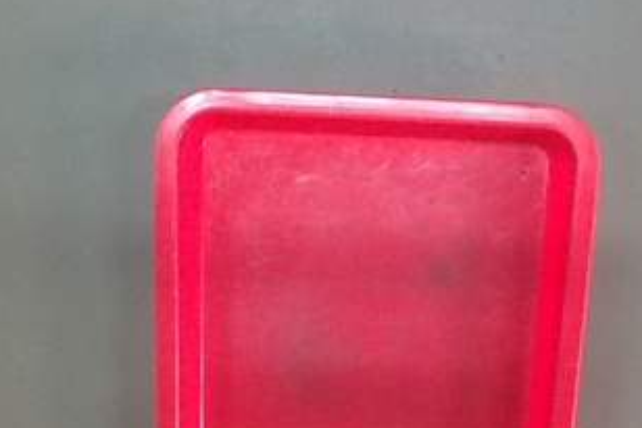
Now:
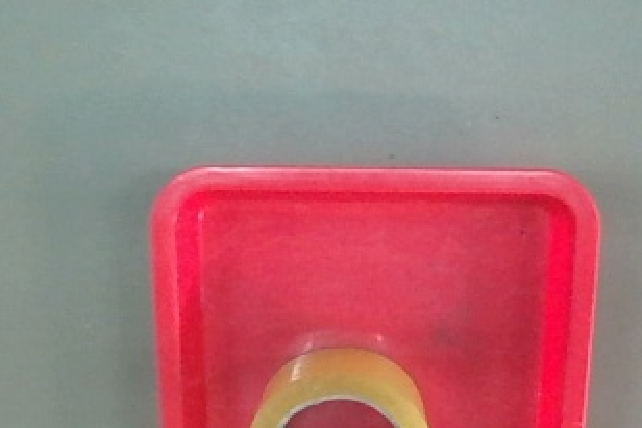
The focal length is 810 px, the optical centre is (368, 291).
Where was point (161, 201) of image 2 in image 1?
[166, 124]
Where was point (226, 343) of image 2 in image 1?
[224, 275]
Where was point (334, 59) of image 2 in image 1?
out of view
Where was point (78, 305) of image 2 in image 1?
[77, 232]
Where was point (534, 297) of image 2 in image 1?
[533, 239]
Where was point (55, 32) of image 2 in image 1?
out of view
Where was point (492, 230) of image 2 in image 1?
[494, 169]
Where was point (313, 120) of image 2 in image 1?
[320, 52]
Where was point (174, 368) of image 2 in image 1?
[171, 294]
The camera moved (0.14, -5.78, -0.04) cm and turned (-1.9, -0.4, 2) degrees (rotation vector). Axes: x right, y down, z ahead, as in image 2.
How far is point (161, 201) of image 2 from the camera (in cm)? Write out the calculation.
In image 1: (166, 124)
Lens distortion: small
Corrected for the turn = (166, 124) rotated by (1.9, 0.4, -2) degrees = (164, 103)
Disparity in y = 103 - 201 = -98 px
Pixels from centre = 103 - 291 = -188 px
Depth = (focal length * move down - pixels from centre * move ahead) / disparity = (810 * (-5.78) - (-188) * (-0.04)) / (-98) = (-4681.8 - 7.52) / (-98) = -4689.32 / (-98) = 47.9 cm
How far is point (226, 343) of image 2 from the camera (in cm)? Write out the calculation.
In image 1: (224, 275)
Lens distortion: small
Corrected for the turn = (224, 275) rotated by (1.9, 0.4, -2) degrees = (229, 253)
Disparity in y = 253 - 343 = -90 px
Pixels from centre = 253 - 291 = -38 px
Depth = (focal length * move down - pixels from centre * move ahead) / disparity = (810 * (-5.78) - (-38) * (-0.04)) / (-90) = (-4681.8 - 1.52) / (-90) = -4683.32 / (-90) = 52.0 cm
